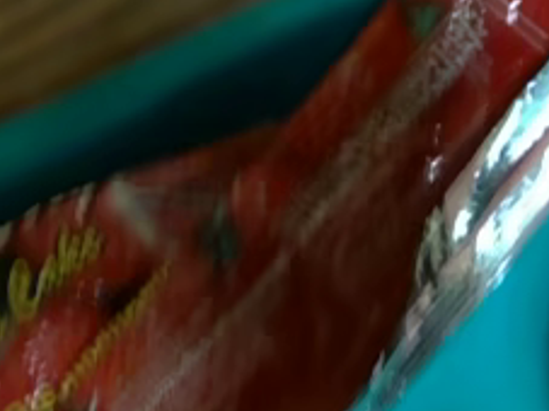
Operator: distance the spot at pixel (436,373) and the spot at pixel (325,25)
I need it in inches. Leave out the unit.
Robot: 2.4
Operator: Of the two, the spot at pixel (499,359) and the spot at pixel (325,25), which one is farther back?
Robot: spot at pixel (499,359)
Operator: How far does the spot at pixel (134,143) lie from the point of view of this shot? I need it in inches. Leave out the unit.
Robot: 4.3
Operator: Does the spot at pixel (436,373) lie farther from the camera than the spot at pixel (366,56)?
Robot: yes
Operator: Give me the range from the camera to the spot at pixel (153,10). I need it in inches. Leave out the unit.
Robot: 4.6
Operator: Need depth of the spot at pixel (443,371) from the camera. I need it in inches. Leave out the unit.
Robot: 5.0
